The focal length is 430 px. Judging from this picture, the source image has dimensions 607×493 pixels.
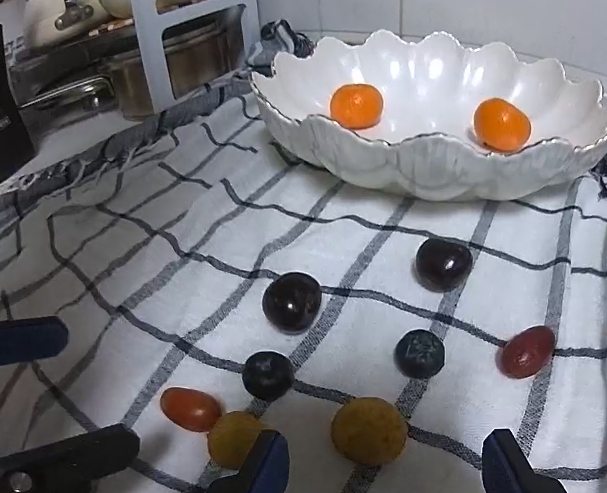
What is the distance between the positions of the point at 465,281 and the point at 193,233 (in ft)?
0.566

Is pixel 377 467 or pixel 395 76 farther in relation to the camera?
pixel 395 76

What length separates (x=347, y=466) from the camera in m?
0.148

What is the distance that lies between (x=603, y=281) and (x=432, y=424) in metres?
0.139

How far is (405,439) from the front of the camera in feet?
0.468

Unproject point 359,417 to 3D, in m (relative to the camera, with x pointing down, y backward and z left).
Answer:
(0.061, -0.145, -0.019)

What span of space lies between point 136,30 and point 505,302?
414 mm

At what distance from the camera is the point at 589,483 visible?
0.120 m

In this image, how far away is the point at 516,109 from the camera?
0.964ft

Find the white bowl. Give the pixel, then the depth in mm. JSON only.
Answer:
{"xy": [579, 120], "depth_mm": 299}

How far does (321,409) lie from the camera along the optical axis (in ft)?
0.556

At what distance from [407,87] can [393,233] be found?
218 millimetres

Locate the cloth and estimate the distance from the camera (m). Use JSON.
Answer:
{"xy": [29, 232], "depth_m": 0.329}

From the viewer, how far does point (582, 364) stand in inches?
6.42

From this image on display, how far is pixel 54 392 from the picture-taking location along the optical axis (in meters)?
0.193

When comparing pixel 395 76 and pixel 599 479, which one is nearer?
pixel 599 479

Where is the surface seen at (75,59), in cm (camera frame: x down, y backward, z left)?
(-35.3, -66.1, 42.7)

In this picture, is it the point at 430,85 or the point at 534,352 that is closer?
the point at 534,352

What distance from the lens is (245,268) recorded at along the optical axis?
24.7 centimetres
